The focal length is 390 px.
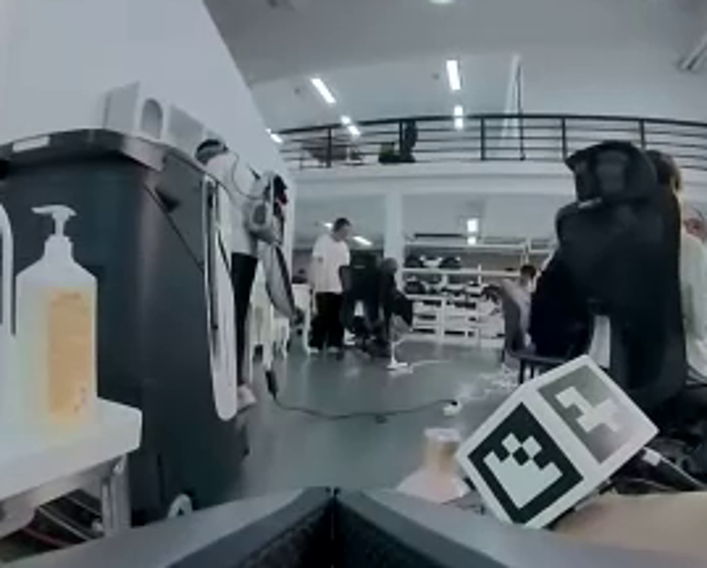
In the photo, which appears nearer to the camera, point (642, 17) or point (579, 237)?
point (579, 237)

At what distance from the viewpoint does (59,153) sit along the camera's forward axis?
2.479 feet

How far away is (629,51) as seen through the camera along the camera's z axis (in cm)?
497.4

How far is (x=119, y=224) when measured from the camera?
2.618 ft

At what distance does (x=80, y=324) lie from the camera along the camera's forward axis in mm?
448

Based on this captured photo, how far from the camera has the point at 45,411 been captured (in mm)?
400

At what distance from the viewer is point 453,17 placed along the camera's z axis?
5.283 meters

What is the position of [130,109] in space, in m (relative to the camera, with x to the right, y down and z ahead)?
(-1.293, -1.038, 2.021)

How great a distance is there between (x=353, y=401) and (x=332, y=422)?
48.2 cm

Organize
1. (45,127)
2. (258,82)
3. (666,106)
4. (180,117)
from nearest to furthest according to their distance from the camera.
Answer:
(45,127) < (180,117) < (666,106) < (258,82)

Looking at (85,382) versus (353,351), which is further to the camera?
(353,351)

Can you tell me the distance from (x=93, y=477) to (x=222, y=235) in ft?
2.820

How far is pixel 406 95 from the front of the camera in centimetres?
651.8

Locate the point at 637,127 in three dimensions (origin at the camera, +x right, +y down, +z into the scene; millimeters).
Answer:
(4214, -2331, 5036)

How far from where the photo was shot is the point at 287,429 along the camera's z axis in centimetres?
184.8

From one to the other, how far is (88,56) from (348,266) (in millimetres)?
2835

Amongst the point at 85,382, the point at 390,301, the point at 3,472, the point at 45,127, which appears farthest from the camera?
the point at 390,301

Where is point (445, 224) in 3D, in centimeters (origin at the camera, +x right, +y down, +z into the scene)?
(143.6, -92.6, 610.1)

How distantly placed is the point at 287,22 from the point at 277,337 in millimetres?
5196

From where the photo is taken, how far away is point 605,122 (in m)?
5.186

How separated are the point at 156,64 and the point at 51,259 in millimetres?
2621

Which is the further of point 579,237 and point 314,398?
point 314,398

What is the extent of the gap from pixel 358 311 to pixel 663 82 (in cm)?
584.4
